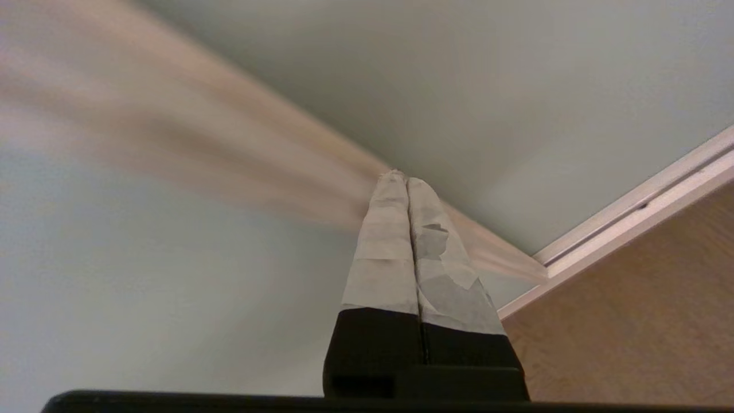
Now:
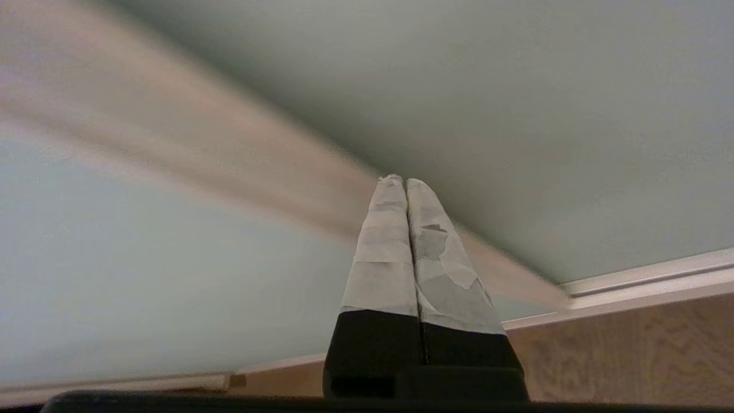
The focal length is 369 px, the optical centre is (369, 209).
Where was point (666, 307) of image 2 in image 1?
[511, 318]
